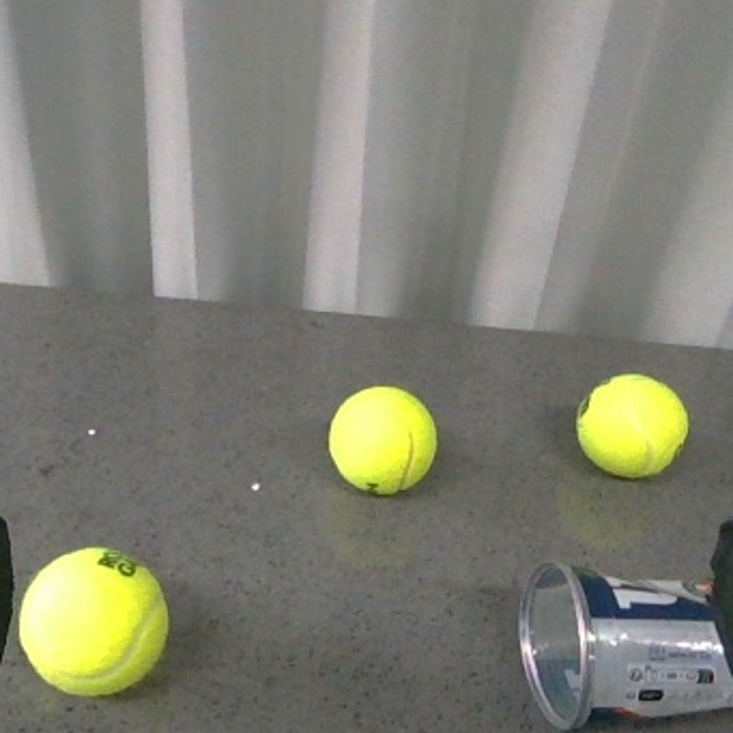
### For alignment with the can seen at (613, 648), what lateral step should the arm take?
Right by 13.6 cm.

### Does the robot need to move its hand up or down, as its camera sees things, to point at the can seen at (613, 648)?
Down.

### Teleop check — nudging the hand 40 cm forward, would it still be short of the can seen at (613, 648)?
No.

